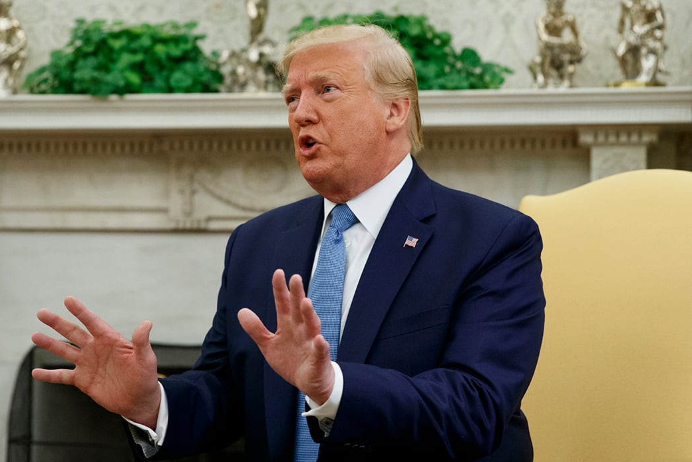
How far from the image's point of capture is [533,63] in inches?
130

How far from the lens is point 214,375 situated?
1676mm

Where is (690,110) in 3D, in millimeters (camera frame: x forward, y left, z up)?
(3141, -1175, 412)

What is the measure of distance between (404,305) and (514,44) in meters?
2.26

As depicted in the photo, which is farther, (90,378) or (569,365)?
(569,365)

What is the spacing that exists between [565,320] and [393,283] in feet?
1.72

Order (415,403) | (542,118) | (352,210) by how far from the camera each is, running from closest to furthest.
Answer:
(415,403), (352,210), (542,118)

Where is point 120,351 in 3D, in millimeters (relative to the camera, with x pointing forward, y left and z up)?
(1360, 337, -179)

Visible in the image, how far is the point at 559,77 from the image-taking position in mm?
3285

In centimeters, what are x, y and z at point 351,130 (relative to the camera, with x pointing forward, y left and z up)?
(160, -1, 18)

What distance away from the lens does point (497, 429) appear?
4.38 ft

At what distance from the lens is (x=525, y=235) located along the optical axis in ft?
5.10

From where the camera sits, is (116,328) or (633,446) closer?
(633,446)

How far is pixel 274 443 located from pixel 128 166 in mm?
2329

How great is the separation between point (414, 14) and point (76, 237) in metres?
1.60

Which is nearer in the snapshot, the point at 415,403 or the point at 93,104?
the point at 415,403

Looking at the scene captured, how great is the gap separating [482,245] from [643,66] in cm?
198

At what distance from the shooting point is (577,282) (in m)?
1.86

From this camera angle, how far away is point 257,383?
1580 millimetres

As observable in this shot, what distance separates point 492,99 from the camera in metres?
3.18

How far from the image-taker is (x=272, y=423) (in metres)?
1.50

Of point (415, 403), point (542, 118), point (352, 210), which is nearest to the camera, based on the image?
point (415, 403)

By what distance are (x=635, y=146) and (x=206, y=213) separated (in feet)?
5.30
